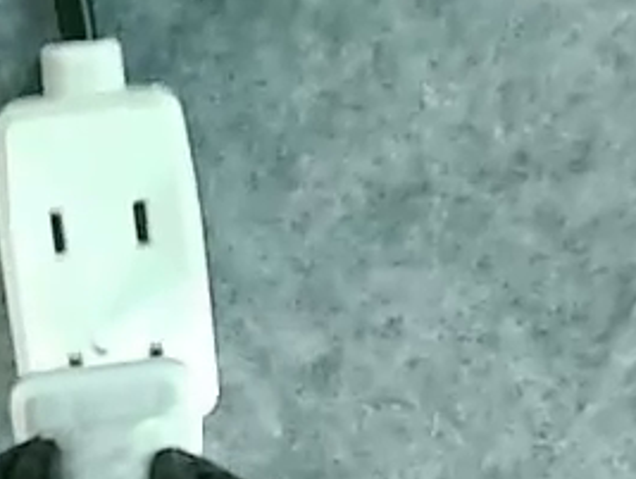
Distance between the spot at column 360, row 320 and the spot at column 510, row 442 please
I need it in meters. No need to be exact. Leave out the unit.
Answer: 0.03
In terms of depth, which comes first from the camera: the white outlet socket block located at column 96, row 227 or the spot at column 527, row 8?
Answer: white outlet socket block located at column 96, row 227
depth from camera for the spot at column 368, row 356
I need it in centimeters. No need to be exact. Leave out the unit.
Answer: 18
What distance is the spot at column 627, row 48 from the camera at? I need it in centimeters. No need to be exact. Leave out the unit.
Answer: 18
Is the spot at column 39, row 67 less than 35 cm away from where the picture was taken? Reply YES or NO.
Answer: YES
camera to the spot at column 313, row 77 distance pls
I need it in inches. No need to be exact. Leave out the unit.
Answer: 7
